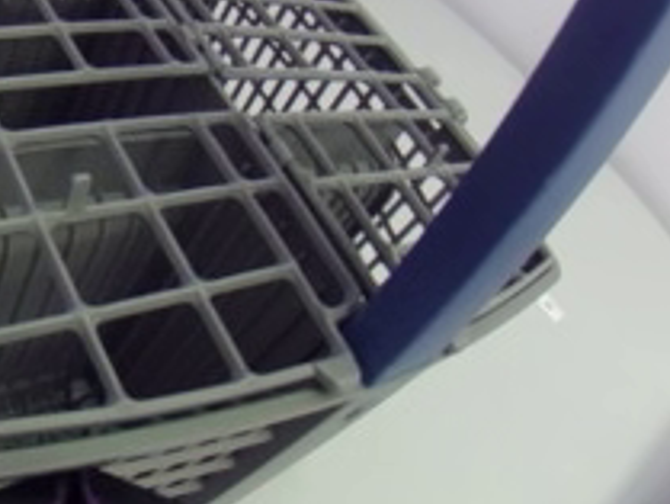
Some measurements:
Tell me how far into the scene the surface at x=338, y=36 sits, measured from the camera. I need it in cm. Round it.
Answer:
It's roughly 20 cm from the lens.
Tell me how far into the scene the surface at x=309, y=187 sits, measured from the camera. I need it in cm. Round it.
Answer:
It's roughly 15 cm from the lens.
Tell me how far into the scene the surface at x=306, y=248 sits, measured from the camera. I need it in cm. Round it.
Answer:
It's roughly 15 cm from the lens.
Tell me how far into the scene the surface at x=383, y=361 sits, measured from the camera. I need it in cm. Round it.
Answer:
It's roughly 13 cm from the lens.
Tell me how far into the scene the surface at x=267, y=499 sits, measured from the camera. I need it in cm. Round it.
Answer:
It's roughly 23 cm from the lens.
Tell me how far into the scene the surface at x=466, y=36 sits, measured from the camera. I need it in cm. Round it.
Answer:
It's roughly 64 cm from the lens.
